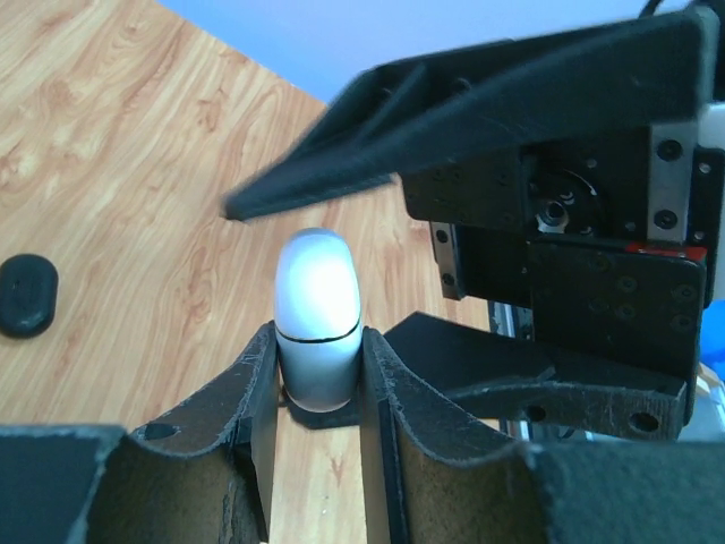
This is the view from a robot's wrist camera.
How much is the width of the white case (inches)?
0.9

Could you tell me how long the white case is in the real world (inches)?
2.0

